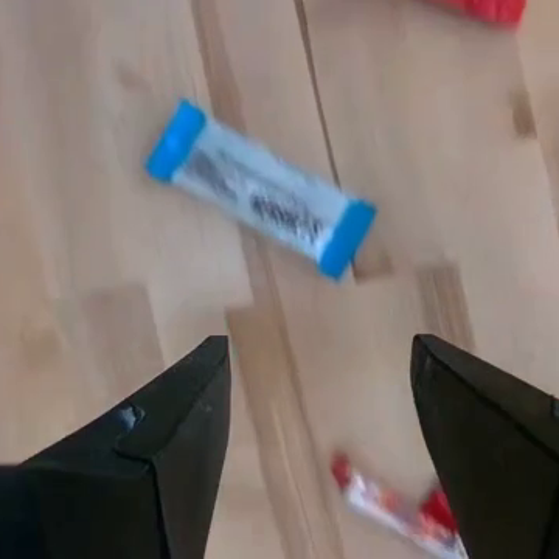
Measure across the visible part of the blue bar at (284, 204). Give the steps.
True size ≈ 9.3 cm
Edges: (160, 136), (361, 247)
Size in pixels = √((361 − 160)² + (247 − 136)²) = 230 px
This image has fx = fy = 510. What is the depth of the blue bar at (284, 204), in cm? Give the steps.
Depth = focal length × true size ÷ size in pixels = 510 × 9.3 ÷ 230 = 20.6 cm
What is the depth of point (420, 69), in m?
0.211
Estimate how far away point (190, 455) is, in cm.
7.3
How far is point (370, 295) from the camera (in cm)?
21.2
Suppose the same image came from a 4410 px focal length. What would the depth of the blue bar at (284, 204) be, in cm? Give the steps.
Depth = focal length × true size ÷ size in pixels = 4410 × 9.3 ÷ 230 = 178.3 cm
